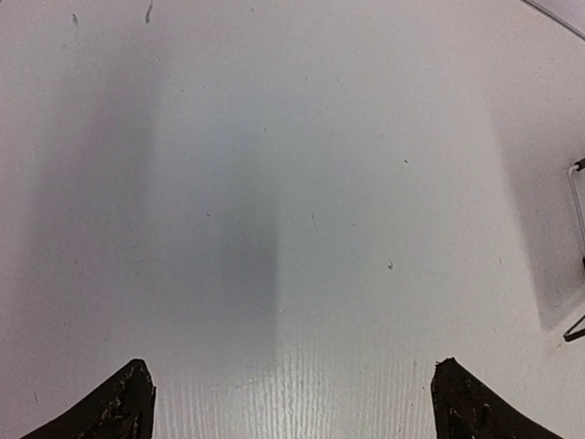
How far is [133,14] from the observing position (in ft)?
0.74

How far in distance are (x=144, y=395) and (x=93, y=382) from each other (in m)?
0.12

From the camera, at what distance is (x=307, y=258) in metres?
0.22

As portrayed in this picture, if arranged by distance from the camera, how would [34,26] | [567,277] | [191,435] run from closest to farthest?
1. [191,435]
2. [34,26]
3. [567,277]

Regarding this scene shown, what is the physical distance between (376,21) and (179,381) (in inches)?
12.80

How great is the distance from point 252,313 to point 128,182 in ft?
0.36

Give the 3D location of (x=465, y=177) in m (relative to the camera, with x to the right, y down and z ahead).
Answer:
(0.143, -0.034, 0.265)

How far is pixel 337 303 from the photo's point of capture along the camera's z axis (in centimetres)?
21.9

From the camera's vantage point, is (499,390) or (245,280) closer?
(245,280)

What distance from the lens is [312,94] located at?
246 millimetres

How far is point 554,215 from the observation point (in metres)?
0.29

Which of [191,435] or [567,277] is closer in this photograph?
[191,435]

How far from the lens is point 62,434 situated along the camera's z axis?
0.178ft

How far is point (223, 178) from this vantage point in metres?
0.22

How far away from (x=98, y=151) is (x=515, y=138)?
36.0cm

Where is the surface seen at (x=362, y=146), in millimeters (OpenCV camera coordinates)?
(51, -53, 247)

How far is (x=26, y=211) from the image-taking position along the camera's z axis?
182 millimetres

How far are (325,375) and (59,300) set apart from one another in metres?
0.17

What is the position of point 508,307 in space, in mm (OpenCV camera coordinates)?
(180, 76, 252)

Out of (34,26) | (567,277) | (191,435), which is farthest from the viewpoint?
(567,277)

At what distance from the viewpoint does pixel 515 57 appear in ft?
1.07

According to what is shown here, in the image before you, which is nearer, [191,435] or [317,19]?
[191,435]

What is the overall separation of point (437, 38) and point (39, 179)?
362mm
